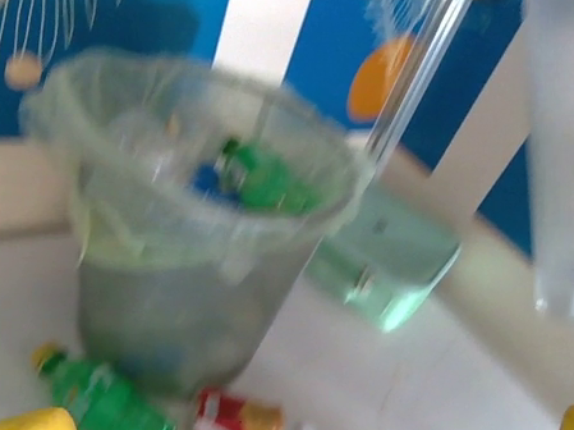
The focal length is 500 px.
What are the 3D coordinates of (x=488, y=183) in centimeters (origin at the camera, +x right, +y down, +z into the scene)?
(33.9, -5.2, 83.2)

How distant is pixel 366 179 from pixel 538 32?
245mm

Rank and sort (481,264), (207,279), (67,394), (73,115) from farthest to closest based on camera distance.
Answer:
(481,264) > (67,394) > (207,279) > (73,115)

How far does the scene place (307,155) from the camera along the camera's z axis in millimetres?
555

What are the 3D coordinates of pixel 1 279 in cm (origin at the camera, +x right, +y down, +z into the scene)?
(-33.5, 7.7, 59.9)

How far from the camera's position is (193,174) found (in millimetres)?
538

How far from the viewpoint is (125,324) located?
1.512 feet

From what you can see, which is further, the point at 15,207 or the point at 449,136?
the point at 449,136

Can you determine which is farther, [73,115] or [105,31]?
[105,31]

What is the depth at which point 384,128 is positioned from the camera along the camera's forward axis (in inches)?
37.80

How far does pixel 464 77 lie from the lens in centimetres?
84.9

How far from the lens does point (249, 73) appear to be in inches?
28.62

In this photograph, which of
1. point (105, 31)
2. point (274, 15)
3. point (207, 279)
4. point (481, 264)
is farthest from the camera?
point (481, 264)

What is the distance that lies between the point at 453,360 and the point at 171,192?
0.56m

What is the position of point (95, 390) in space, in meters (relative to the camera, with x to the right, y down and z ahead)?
(-0.178, 0.163, 0.463)

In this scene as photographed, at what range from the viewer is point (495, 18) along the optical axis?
794 mm

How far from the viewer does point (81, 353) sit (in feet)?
1.81

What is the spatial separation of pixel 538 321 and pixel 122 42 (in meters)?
0.73

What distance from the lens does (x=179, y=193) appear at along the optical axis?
34.9cm

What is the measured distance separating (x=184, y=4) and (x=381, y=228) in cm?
42.2

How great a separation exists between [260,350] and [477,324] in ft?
1.45

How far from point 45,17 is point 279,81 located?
329mm

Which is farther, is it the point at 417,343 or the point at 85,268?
the point at 417,343
